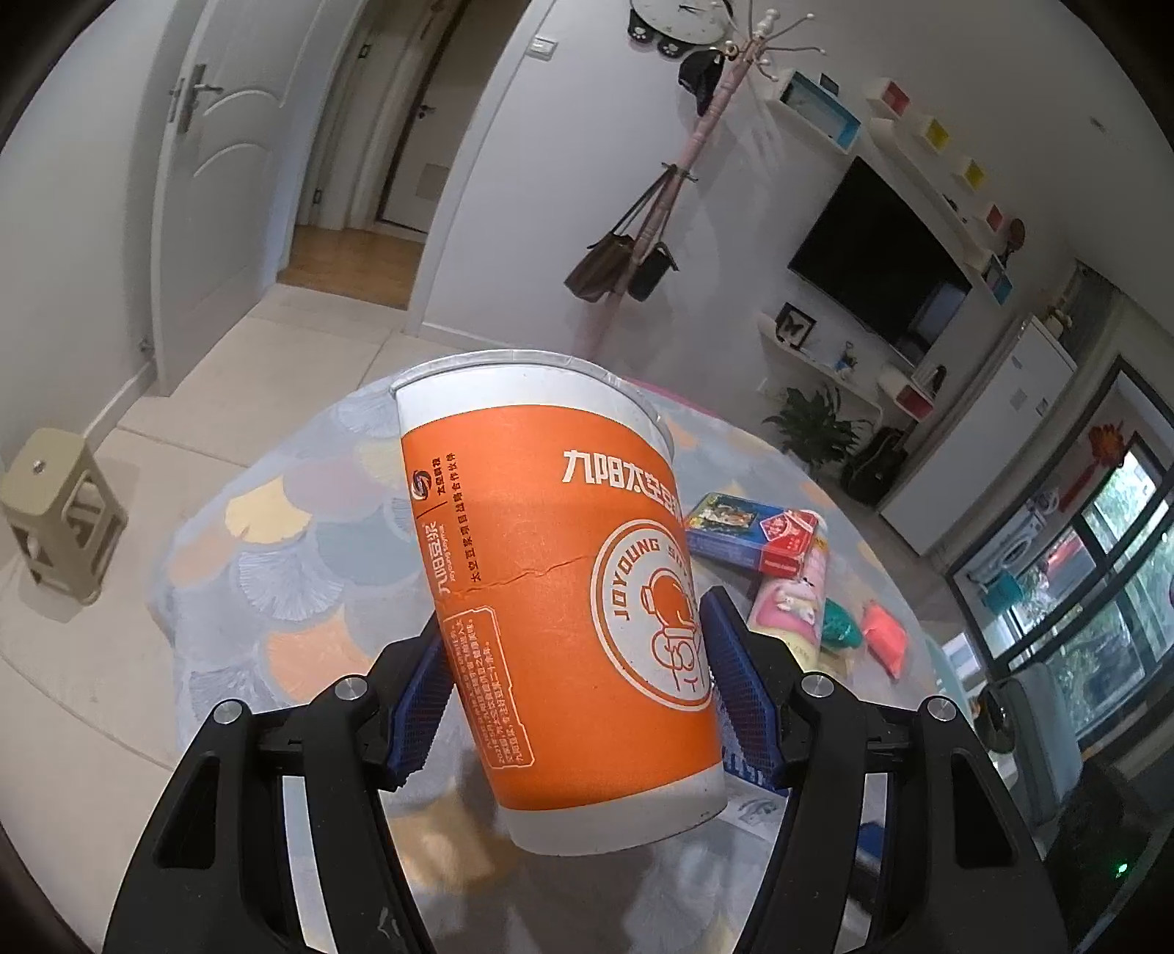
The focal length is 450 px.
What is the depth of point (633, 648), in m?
0.09
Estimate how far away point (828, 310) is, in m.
1.78
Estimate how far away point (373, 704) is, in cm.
7.1
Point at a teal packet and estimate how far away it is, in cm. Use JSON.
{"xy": [841, 624], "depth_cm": 28.0}
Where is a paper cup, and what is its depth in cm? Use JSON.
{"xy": [566, 588], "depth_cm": 8.9}
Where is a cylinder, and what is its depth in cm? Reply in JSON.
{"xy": [797, 602], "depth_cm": 24.7}
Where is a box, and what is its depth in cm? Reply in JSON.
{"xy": [749, 529], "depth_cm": 28.8}
